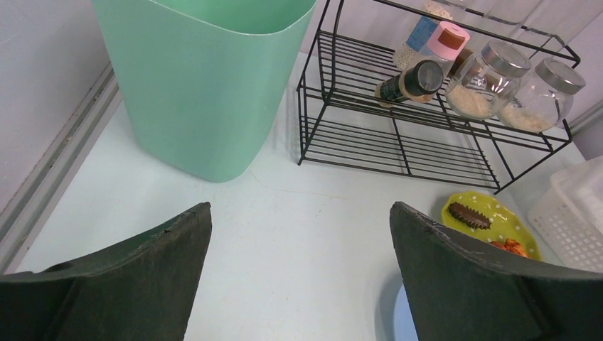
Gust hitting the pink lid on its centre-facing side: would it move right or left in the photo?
right
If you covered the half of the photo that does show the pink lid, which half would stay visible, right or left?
left
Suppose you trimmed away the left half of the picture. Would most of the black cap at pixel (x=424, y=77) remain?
yes
